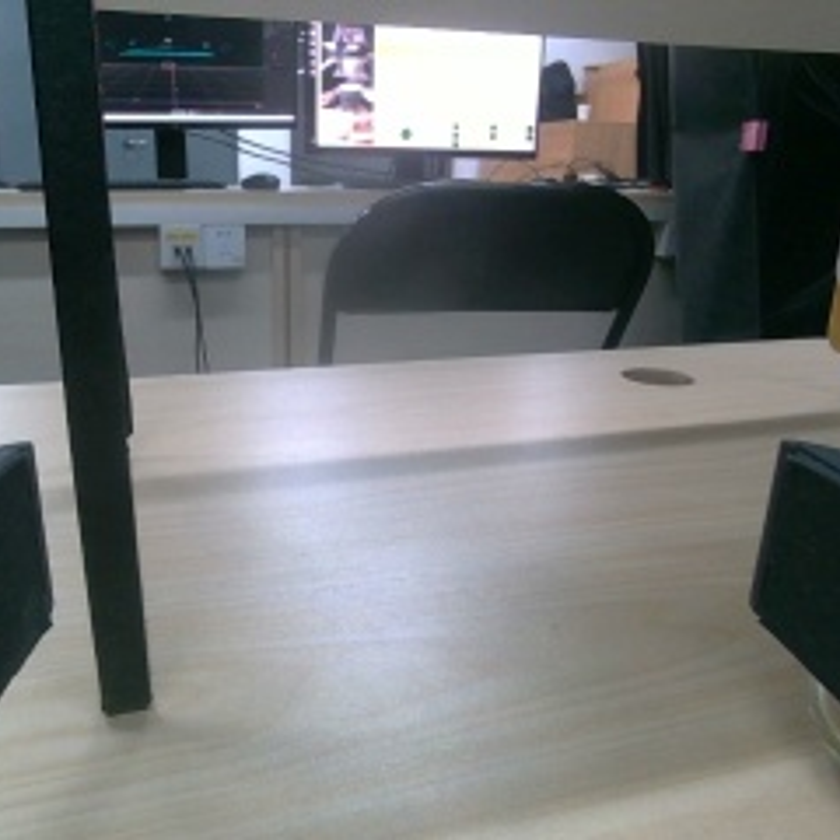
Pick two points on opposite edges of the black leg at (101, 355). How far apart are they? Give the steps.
Real size: about 1.4 cm
Edges: (62, 359), (125, 353)
Size in pixels = sqrt((125 - 62)^2 + (359 - 353)^2) = 63 px
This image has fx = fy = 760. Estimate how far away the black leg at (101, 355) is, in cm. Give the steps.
Distance from the camera = focal length * real size / size in pixels = 760 * 1.4 / 63 = 16.9 cm
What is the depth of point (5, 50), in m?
3.770
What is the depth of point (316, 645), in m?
0.230
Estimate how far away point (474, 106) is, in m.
1.836
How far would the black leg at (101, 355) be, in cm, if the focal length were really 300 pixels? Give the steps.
Distance from the camera = focal length * real size / size in pixels = 300 * 1.4 / 63 = 6.7 cm
